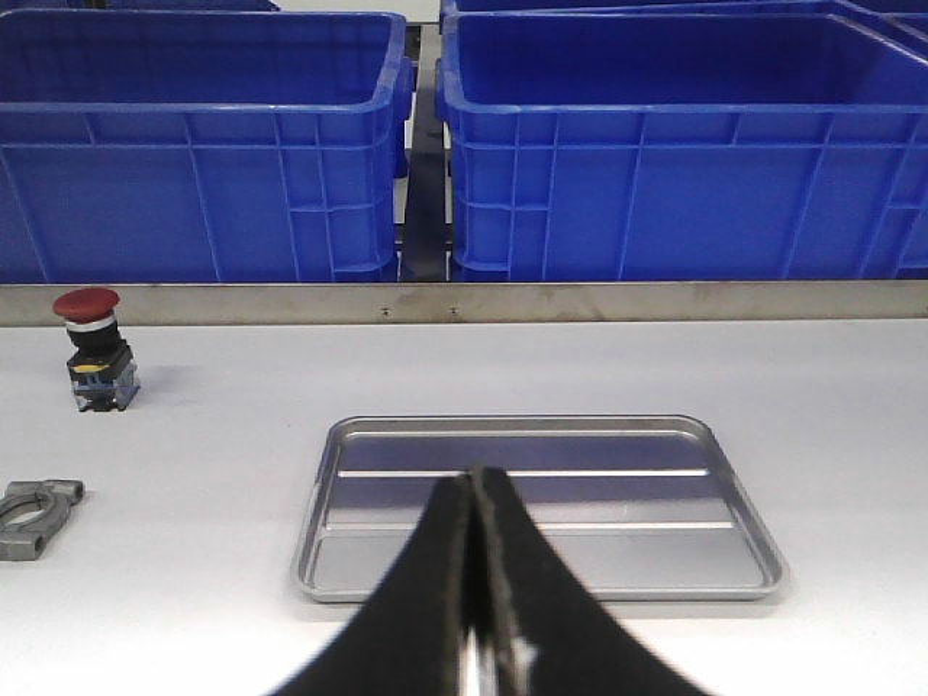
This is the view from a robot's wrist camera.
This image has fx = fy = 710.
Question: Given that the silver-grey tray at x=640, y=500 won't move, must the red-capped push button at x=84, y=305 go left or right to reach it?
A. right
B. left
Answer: A.

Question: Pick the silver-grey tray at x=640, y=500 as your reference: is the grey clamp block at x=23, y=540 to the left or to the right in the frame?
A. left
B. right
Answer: A.

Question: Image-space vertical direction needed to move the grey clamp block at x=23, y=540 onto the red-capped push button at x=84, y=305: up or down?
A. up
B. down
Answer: A.

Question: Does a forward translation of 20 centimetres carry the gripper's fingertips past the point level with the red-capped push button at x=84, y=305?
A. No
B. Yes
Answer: A.

